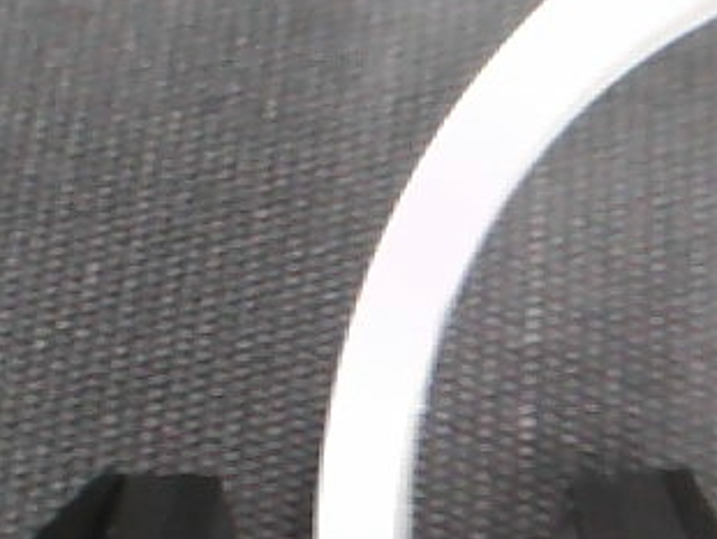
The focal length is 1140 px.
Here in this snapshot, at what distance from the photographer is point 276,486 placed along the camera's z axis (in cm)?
13.5

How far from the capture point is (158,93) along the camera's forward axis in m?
0.15

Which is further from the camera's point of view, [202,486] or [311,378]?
[311,378]

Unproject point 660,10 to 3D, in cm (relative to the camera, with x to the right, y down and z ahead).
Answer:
(3.2, -2.7, 11.9)

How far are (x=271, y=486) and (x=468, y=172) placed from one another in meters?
0.04

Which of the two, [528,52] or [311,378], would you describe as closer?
[528,52]

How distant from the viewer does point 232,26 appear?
0.491 feet

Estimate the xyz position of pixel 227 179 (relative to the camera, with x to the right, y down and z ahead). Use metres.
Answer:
(-0.017, -0.012, 0.145)

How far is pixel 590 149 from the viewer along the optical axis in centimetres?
14.1

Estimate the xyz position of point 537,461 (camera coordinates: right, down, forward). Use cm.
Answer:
(2.1, 2.2, 13.4)

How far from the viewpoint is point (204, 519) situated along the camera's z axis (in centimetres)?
9.8

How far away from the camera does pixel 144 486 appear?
0.10 metres

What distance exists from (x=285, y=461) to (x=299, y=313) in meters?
0.02

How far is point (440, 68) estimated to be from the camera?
14.5 centimetres

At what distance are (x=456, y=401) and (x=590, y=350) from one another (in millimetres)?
17

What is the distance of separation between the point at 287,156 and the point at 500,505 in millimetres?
50

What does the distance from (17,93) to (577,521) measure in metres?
0.09

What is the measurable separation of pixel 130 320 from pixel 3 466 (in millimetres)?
22

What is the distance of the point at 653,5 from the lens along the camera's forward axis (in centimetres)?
11.9

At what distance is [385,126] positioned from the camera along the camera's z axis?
0.472ft

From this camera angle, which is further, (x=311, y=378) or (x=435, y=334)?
(x=311, y=378)
